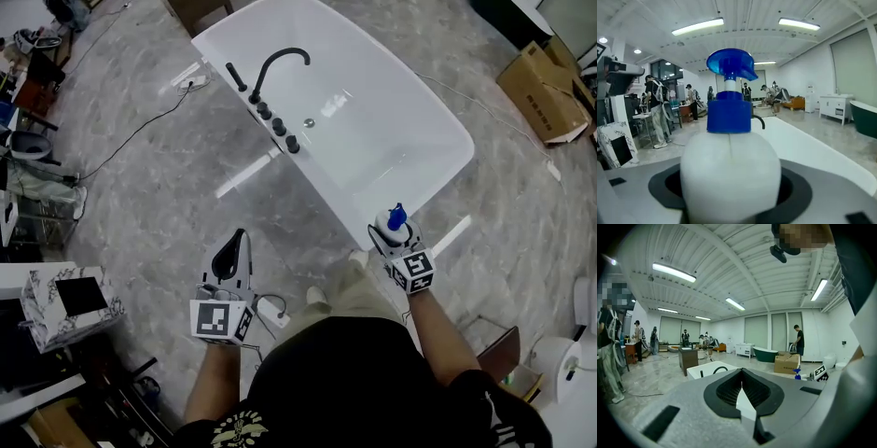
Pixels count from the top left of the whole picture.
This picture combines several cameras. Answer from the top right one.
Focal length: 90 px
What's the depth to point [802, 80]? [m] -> 3.99 metres
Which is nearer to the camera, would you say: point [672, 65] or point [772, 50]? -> point [772, 50]
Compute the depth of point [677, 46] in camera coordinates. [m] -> 2.42 metres
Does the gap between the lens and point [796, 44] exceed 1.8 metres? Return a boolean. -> true
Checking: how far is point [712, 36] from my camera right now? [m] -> 2.30 metres
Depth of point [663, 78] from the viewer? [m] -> 6.43 metres
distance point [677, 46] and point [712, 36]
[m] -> 1.24 metres
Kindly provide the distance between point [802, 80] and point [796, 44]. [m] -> 1.69 metres
